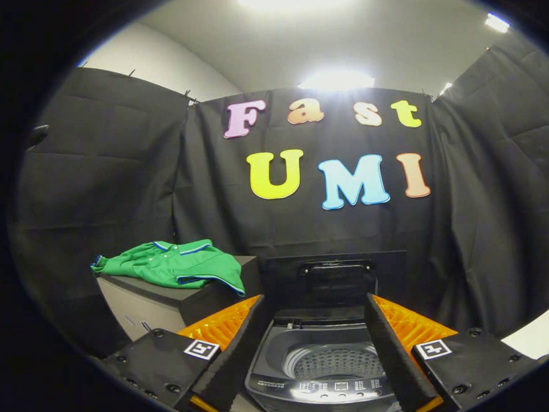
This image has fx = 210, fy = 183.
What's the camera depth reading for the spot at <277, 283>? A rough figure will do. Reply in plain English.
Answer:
Depth: 0.50 meters.
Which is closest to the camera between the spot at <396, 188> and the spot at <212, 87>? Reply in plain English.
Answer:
Closer: the spot at <396, 188>
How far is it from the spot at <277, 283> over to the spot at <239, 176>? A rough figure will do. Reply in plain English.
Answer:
About 0.83 meters apart.
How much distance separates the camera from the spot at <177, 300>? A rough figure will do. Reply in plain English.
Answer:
Looks like 0.26 meters.
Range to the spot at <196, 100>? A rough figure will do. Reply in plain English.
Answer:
Somewhere near 1.39 meters.
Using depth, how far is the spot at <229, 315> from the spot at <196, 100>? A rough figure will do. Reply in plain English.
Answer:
They're about 1.78 meters apart.
